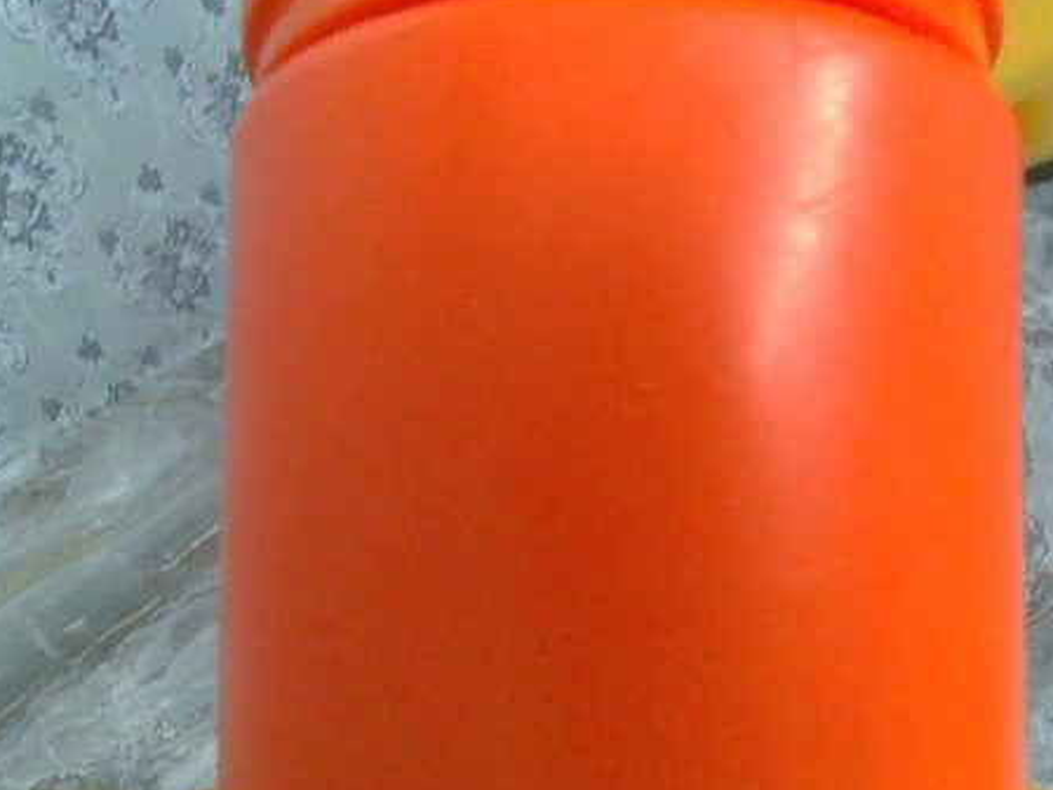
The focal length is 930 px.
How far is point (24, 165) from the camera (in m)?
0.388
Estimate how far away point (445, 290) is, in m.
0.047
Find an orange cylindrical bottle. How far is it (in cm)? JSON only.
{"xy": [624, 683], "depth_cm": 4.6}
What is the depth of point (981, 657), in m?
0.053
